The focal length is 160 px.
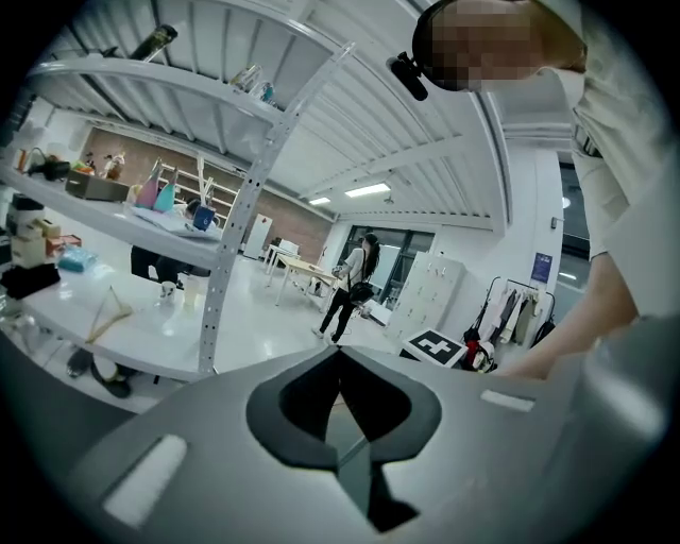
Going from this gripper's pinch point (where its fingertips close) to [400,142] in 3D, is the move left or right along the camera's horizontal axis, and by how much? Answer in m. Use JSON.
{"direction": "right", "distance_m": 0.808}

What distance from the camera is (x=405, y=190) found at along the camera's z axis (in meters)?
2.929

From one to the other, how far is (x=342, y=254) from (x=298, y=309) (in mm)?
2711

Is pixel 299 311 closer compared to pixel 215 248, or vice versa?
pixel 215 248

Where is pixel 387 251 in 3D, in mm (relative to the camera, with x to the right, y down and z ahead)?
(1357, -535, 4484)

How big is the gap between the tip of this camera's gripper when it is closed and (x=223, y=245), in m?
0.404

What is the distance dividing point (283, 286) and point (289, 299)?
0.657 m

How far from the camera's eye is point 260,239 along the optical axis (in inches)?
197.26

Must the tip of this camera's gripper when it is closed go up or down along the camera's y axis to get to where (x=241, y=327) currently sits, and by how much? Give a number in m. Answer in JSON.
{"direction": "down", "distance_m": 0.605}

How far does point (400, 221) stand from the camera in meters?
3.985

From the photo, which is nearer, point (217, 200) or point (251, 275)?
point (251, 275)

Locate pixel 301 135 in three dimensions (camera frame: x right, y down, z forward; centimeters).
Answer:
(-66.4, -231.7, 225.5)

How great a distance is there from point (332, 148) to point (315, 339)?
3097 mm

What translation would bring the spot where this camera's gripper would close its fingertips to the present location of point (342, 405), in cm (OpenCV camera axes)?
(1.2, 89.4, 81.9)

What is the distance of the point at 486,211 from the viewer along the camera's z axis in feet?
7.421

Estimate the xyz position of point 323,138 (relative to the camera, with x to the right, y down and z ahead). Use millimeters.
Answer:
(-265, -2142, 2188)

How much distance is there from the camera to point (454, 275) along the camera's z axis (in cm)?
238.8

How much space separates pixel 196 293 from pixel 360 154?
2873 millimetres

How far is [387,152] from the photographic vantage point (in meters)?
2.055

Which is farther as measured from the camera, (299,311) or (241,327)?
(299,311)

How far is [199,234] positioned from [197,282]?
525 millimetres

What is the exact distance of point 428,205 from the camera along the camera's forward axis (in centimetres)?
308.9

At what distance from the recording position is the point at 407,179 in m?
2.514

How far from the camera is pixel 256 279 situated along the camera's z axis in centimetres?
332.8

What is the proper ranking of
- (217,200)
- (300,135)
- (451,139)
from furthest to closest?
(217,200) → (300,135) → (451,139)

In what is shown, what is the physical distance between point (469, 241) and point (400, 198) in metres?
1.723

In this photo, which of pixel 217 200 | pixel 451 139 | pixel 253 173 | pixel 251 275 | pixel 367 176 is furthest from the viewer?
pixel 217 200
